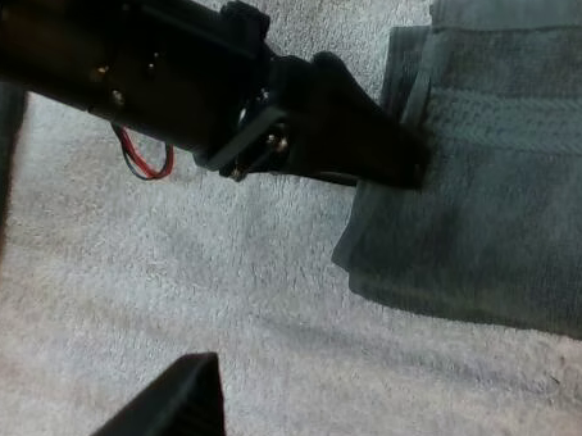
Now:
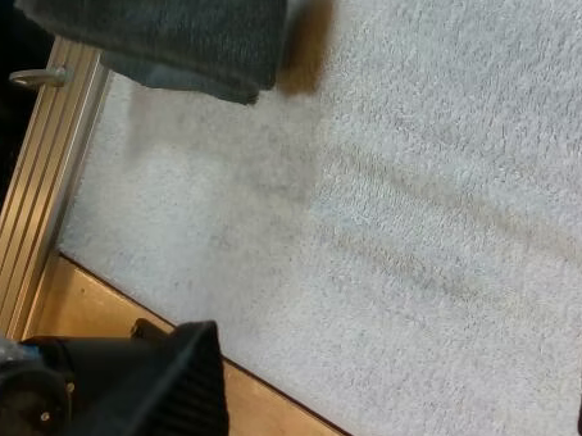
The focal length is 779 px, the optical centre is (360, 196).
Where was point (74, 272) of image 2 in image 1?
out of view
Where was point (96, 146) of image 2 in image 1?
out of view
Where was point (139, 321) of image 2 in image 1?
out of view
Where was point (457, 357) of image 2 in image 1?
out of view
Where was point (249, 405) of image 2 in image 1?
out of view
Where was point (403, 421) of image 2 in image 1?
out of view
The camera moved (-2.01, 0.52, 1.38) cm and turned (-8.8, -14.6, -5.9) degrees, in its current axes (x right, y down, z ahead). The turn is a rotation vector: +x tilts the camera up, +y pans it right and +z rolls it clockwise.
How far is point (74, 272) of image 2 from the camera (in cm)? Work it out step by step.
Same point in image 1: out of view, so can't triangulate
Depth ≈ 65.7 cm
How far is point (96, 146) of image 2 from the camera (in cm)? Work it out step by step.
Same point in image 1: out of view, so can't triangulate
Depth ≈ 66.4 cm
